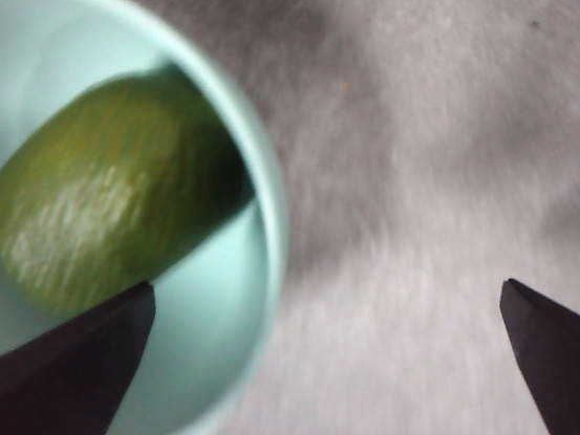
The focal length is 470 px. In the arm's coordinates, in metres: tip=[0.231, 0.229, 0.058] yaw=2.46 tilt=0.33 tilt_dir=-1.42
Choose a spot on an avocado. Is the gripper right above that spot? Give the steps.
Avocado: pixel (116, 188)
Spot straight below the gripper: (356, 255)
Error right in the image ≈ -0.047 m
Error up in the image ≈ 0.029 m
Image right, in the arm's axes = (cos(yaw), sin(yaw)) = (cos(2.46), sin(2.46)) = (-0.777, 0.630)
Image up, in the arm's axes = (-sin(yaw), cos(yaw)) = (-0.630, -0.777)
Move = error right × image right + error up × image up = -0.047 × (-0.777, 0.630) + 0.029 × (-0.630, -0.777) = (0.018, -0.052) m
New position = tip + move = (0.231, 0.229) + (0.018, -0.052) = (0.249, 0.177) m
Length of the move = √(0.018² + (-0.052)²) = 0.055 m
Lined up (within 0.02 m)? 0.055 ≥ 0.02, so no
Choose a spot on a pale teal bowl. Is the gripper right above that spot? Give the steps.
Pale teal bowl: pixel (61, 34)
Spot straight below the gripper: (356, 255)
Error right in the image ≈ -0.071 m
Error up in the image ≈ 0.066 m
Image right, in the arm's axes = (cos(yaw), sin(yaw)) = (cos(2.46), sin(2.46)) = (-0.777, 0.630)
Image up, in the arm's axes = (-sin(yaw), cos(yaw)) = (-0.630, -0.777)
Move = error right × image right + error up × image up = -0.071 × (-0.777, 0.630) + 0.066 × (-0.630, -0.777) = (0.014, -0.096) m
New position = tip + move = (0.231, 0.229) + (0.014, -0.096) = (0.245, 0.133) m
Length of the move = √(0.014² + (-0.096)²) = 0.097 m
Lined up (within 0.02 m)? 0.097 ≥ 0.02, so no
